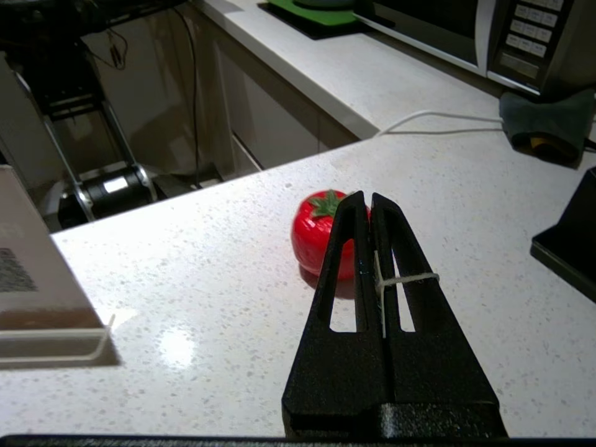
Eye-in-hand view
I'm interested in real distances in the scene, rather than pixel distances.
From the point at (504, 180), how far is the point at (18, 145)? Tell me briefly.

Estimated: 164.8 centimetres.

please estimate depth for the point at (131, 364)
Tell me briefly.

31.2 centimetres or so.

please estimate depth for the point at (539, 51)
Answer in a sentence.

The point at (539, 51) sits about 53.9 centimetres away.

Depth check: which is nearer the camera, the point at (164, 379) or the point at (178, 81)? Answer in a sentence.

It looks like the point at (164, 379) is nearer.

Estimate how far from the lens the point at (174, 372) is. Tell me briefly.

About 30.6 centimetres from the camera.

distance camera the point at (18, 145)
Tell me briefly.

Roughly 153.2 centimetres.

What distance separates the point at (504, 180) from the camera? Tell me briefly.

Around 47.0 centimetres.

